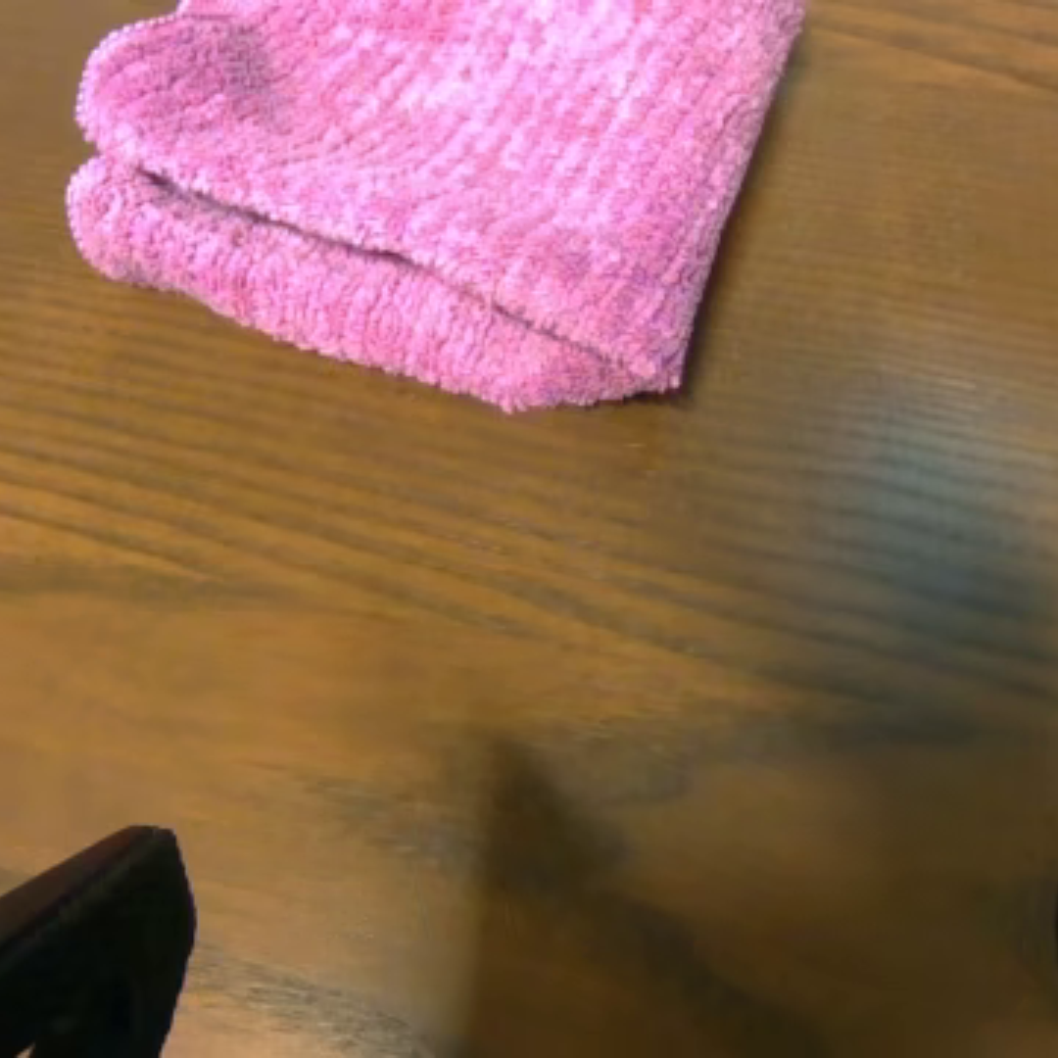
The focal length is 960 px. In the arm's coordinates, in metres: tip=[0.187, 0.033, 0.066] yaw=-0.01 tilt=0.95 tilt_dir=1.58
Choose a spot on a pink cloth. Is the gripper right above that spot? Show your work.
Pink cloth: pixel (427, 177)
Going straight down, the gripper lands at: (612, 943)
Gap right in the image ≈ -0.042 m
Gap up in the image ≈ 0.156 m
Image right, in the arm's axes = (cos(yaw), sin(yaw)) = (cos(-0.01), sin(-0.01)) = (1.000, -0.010)
Image up, in the arm's axes = (-sin(yaw), cos(yaw)) = (0.010, 1.000)
Move = gap right × image right + gap up × image up = -0.042 × (1.000, -0.010) + 0.156 × (0.010, 1.000) = (-0.040, 0.156) m
New position = tip + move = (0.187, 0.033) + (-0.040, 0.156) = (0.147, 0.189) m
Length of the move = √((-0.040)² + 0.156²) = 0.161 m
Lined up (within 0.02 m)? 0.161 ≥ 0.02, so no
